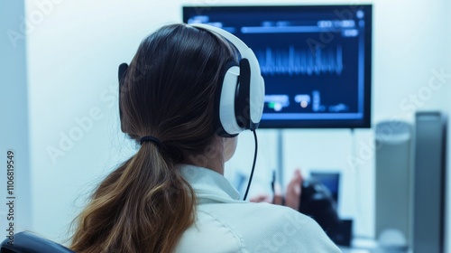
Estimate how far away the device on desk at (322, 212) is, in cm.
187.7
